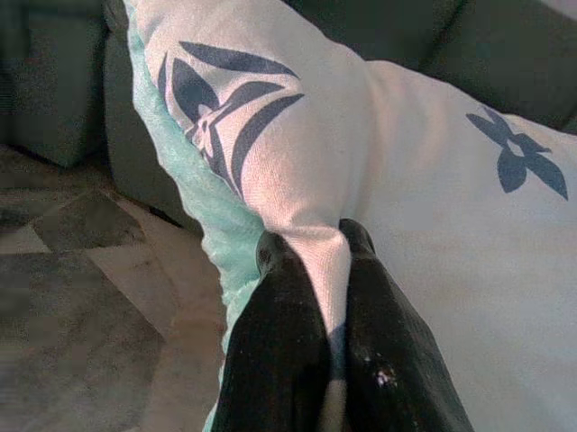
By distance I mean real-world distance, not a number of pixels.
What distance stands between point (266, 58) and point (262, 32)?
1.1 cm

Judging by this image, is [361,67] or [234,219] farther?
[361,67]

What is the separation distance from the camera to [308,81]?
0.110 m

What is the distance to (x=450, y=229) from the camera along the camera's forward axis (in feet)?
0.396

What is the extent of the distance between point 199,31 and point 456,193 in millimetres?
102

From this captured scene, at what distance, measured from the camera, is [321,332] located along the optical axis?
2.36 inches

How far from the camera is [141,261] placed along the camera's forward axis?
1016mm

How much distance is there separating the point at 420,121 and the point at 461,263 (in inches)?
2.21

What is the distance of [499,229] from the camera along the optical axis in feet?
0.415

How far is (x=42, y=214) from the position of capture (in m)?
0.991

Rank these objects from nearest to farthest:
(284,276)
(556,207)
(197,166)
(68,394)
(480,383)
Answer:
(284,276), (480,383), (197,166), (556,207), (68,394)

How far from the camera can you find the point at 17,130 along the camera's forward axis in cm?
98.5

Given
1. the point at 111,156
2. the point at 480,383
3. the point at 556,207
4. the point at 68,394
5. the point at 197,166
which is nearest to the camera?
the point at 480,383

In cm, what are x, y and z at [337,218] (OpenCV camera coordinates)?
(1.1, 0.1, 8.4)

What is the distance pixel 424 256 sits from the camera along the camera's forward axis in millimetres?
114

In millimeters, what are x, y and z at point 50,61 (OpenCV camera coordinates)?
(-569, -366, 861)

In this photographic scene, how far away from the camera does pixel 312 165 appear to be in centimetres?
8.7

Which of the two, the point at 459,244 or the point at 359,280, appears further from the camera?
the point at 459,244

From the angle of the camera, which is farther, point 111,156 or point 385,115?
point 111,156

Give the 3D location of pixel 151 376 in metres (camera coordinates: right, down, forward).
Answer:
(-0.318, 0.371, 0.833)

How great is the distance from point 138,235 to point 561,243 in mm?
1084

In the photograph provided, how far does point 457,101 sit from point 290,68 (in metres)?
0.083

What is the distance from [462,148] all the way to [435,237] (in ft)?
0.146
